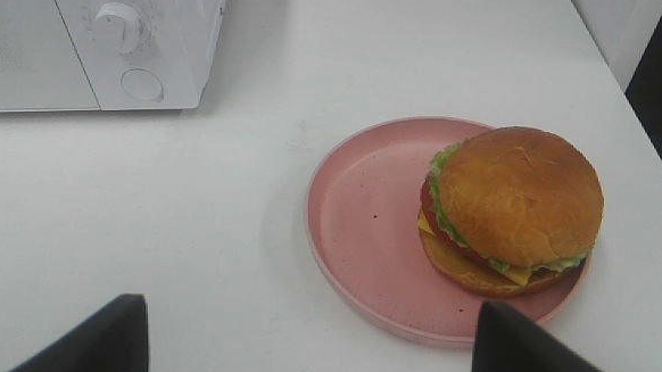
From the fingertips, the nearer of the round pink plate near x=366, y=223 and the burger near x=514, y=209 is the burger.
